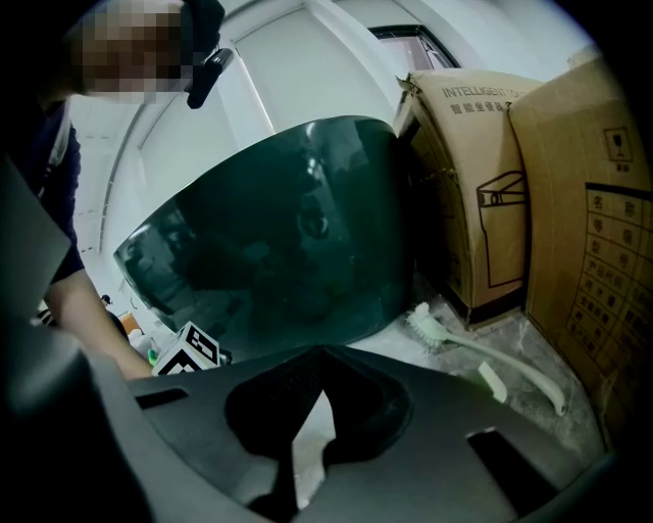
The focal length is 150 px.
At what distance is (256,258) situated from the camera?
26.9 cm

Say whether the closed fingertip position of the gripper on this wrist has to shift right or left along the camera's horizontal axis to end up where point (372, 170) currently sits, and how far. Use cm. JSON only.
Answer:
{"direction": "right", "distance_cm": 8.5}

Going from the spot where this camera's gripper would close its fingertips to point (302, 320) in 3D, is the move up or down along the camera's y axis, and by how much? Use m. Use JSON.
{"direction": "down", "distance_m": 0.074}

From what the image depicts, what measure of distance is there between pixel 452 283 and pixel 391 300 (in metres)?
0.158

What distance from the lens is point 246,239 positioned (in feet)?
0.830

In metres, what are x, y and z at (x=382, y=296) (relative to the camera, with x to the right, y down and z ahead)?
(0.129, 0.075, 0.355)

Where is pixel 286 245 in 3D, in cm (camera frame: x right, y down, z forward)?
(-7.4, -3.5, 26.7)

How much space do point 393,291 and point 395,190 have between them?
230mm

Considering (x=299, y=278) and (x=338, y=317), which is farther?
(x=338, y=317)

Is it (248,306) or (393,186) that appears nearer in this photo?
(393,186)

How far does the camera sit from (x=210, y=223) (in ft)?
0.764

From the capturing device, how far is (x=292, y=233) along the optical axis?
25.9 cm

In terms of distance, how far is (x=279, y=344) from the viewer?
36.3 cm

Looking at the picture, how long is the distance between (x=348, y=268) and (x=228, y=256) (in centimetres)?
23.3

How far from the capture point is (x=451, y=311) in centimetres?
32.6

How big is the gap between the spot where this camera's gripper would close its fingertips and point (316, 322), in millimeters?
260

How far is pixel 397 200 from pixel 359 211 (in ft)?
0.316

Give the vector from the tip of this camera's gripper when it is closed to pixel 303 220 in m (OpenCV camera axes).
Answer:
(-0.034, -0.129, 0.145)

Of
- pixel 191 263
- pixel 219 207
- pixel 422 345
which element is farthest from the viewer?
pixel 422 345

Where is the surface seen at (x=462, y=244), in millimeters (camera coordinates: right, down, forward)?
(252, -39, 235)

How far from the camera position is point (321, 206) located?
0.804ft

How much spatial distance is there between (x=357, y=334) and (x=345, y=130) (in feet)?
1.474

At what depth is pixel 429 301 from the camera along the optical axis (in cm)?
39.4

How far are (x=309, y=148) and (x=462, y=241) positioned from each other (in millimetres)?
312

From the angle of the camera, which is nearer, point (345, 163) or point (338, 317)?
point (345, 163)

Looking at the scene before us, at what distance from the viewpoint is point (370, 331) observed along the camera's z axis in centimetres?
39.5

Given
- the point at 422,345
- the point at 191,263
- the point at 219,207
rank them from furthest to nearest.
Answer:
the point at 422,345 > the point at 191,263 > the point at 219,207
